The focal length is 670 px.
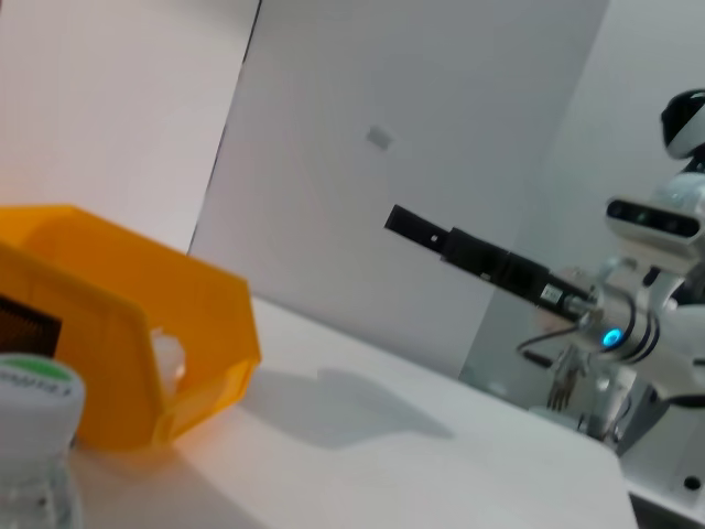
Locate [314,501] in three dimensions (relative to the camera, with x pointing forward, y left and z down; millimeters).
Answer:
(490, 22, 171)

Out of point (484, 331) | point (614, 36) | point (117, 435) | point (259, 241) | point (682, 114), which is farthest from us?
point (484, 331)

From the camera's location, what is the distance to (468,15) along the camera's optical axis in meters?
0.792

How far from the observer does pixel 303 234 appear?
0.868 meters

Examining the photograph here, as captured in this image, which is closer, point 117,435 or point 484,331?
point 117,435

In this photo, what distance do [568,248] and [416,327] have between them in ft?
5.783

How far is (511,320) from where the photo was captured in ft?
8.399

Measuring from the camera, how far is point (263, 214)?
0.876m

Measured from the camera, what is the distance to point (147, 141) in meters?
0.713

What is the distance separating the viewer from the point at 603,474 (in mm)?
716

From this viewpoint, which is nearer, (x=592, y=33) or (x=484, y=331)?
(x=592, y=33)

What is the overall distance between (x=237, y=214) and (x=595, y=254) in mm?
1878

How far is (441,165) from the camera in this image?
822 millimetres

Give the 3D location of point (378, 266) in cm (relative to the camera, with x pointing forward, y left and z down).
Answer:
(85.5, -4.2, -0.2)

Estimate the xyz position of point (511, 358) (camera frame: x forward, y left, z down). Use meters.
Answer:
(2.580, -0.637, 0.350)

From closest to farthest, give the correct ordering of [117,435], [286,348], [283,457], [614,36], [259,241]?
[117,435] < [283,457] < [286,348] < [259,241] < [614,36]

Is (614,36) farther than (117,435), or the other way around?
(614,36)

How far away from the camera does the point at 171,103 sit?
73.0cm

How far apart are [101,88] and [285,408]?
0.335 metres

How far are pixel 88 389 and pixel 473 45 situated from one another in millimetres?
585

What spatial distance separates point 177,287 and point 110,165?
0.627ft

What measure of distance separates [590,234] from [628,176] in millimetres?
233

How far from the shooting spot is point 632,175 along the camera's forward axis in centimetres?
236.2
